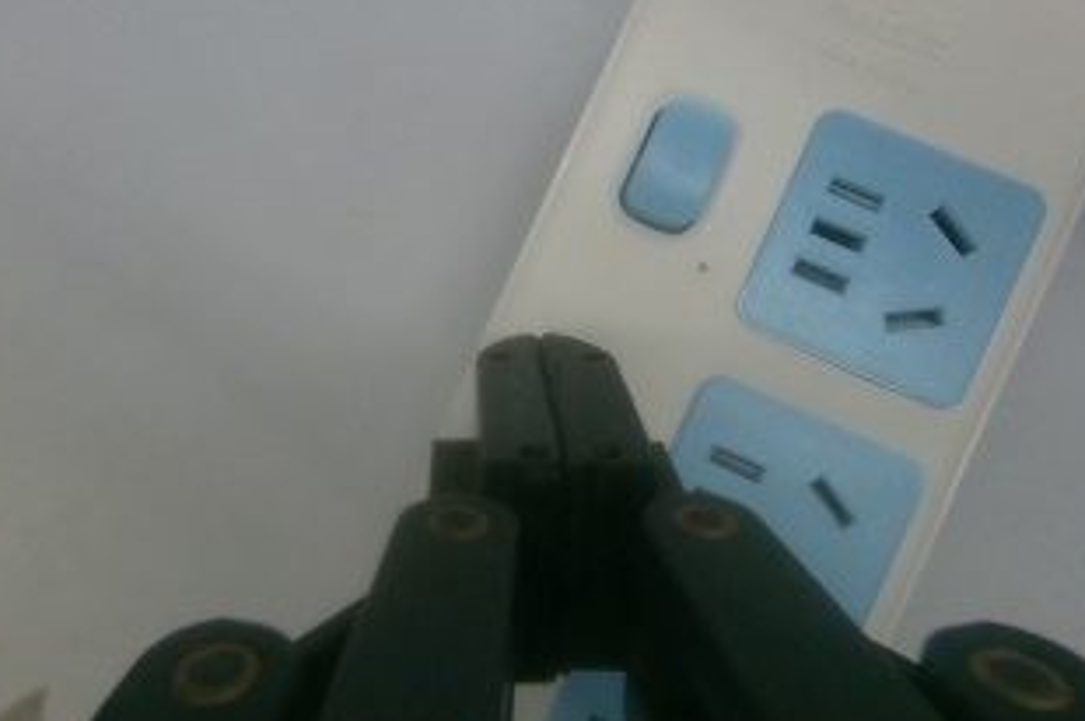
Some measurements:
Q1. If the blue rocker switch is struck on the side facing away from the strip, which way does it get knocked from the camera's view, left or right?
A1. right

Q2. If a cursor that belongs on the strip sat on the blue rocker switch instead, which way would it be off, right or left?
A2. left

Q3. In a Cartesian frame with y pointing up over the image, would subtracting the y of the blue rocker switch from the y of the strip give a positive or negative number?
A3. negative

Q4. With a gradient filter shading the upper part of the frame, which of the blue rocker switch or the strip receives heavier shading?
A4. the blue rocker switch

